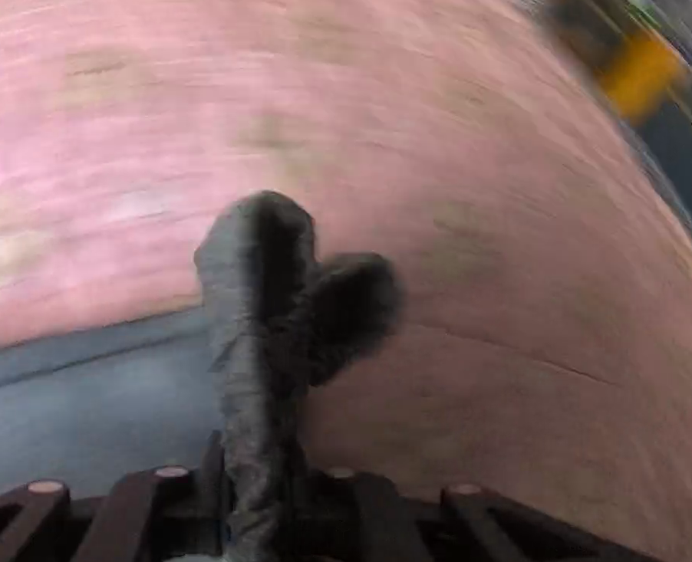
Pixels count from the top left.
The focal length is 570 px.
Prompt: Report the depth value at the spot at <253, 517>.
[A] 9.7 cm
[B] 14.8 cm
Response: A

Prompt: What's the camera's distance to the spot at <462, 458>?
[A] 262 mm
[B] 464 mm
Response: A

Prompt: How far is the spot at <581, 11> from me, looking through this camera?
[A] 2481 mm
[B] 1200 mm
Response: B

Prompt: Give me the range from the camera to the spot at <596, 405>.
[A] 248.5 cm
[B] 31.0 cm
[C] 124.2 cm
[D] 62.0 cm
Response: B

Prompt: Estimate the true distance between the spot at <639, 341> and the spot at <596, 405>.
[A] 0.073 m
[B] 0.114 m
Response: A

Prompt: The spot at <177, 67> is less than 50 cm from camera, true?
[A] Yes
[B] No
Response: A

